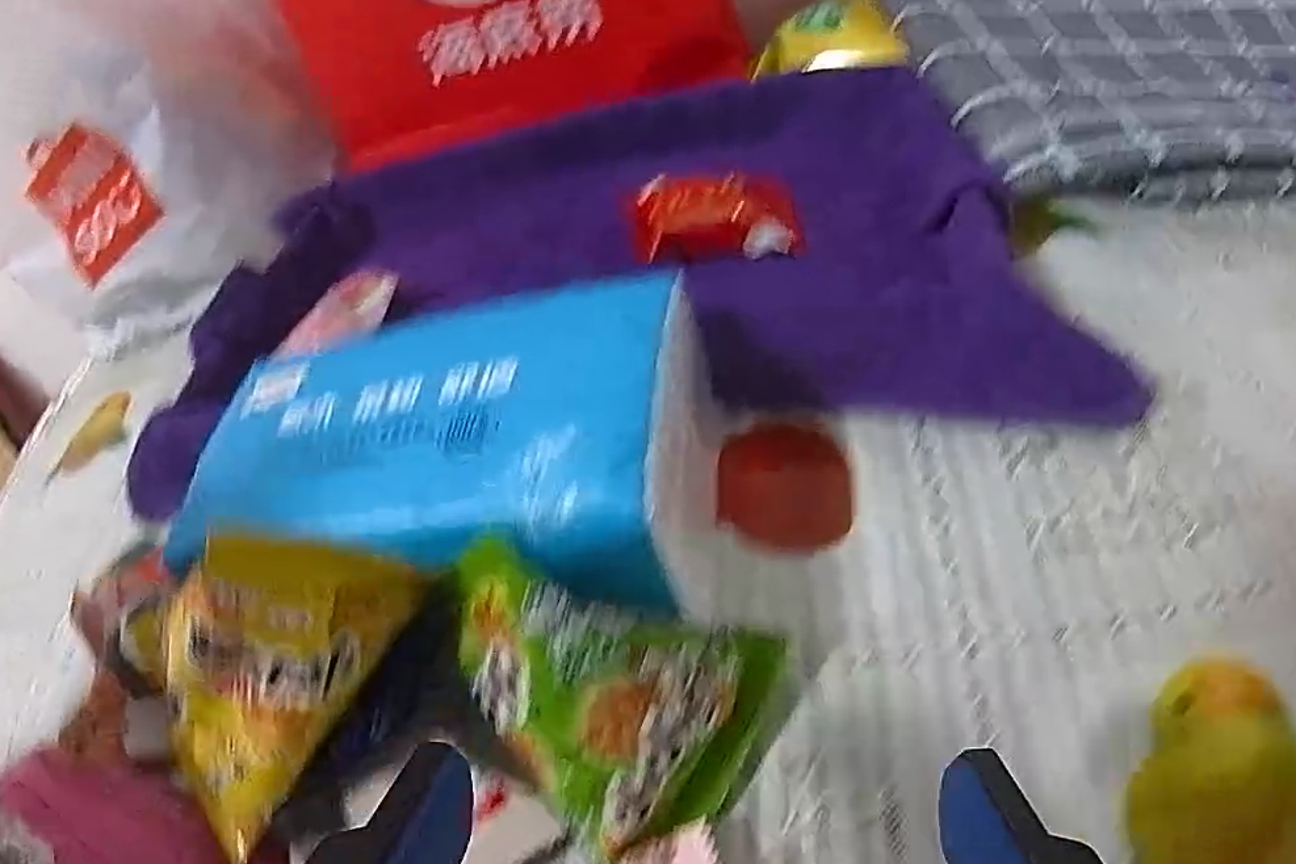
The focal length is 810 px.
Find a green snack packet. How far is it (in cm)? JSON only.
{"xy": [633, 724], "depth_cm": 15.8}
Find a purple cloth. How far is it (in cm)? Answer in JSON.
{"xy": [902, 303], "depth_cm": 22.3}
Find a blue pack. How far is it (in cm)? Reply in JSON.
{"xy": [553, 422], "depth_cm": 18.5}
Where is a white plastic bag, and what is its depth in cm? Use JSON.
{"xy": [122, 131], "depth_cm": 31.5}
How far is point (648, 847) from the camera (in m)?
0.168
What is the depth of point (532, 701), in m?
0.153
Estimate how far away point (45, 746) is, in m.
0.158
